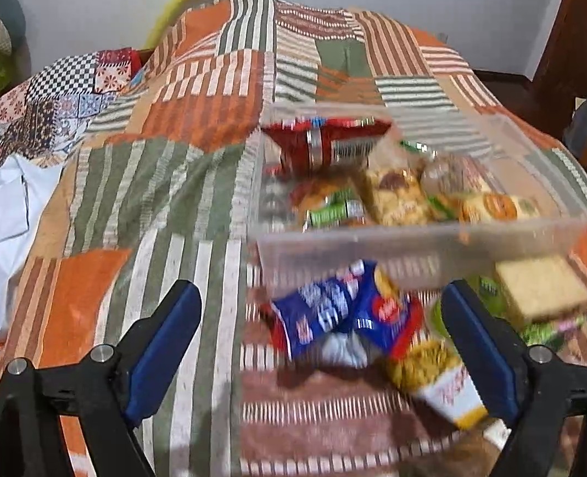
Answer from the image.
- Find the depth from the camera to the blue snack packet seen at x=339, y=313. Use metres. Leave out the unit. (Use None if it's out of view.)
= 0.169
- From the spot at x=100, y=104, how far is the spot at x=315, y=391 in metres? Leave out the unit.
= 0.864
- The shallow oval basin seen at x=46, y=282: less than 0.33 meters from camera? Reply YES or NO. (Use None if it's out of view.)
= None
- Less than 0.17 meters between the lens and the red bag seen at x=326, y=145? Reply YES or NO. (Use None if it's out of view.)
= NO
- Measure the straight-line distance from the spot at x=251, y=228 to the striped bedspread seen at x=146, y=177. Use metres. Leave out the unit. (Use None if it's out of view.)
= 0.163
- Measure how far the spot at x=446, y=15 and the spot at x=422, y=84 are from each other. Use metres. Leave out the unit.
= 1.366
